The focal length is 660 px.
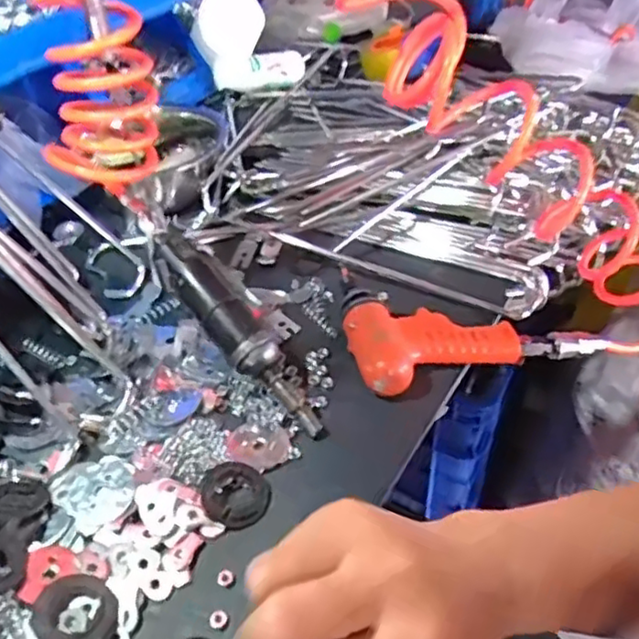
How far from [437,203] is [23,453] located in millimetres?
468

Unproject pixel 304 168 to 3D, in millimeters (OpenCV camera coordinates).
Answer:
(-18, -180, 784)

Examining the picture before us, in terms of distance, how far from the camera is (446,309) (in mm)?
651

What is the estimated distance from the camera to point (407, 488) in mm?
907

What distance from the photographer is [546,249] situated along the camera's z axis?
652 mm

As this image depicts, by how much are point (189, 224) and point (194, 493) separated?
0.379 metres

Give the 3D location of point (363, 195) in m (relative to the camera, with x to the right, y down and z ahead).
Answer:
(0.049, -0.138, 0.729)

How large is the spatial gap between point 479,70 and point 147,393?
2.351 feet

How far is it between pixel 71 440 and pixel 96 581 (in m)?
0.127

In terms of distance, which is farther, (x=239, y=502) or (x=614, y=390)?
(x=614, y=390)

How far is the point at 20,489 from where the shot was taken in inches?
18.84

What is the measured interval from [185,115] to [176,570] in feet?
1.939

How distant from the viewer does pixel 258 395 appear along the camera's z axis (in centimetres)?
53.8

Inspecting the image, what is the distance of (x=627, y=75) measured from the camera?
102.2 cm

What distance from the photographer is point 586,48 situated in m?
1.068

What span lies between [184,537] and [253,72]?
0.776m

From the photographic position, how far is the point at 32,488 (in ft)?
1.572

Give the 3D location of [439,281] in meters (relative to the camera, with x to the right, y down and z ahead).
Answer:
(0.126, -0.040, 0.687)

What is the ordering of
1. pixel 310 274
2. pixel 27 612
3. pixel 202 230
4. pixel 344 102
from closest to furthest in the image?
pixel 27 612
pixel 310 274
pixel 202 230
pixel 344 102

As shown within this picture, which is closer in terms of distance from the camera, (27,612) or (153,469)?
(27,612)

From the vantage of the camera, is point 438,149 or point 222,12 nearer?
point 438,149

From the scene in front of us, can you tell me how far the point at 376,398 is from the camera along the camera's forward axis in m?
0.547

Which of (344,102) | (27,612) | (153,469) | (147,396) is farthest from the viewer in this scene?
(344,102)
